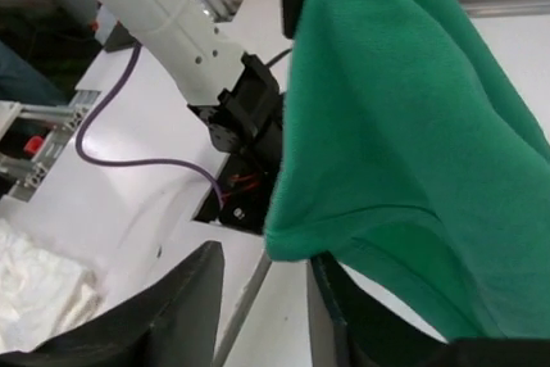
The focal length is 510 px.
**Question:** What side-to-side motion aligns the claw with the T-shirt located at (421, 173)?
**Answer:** 1.5 inches to the right

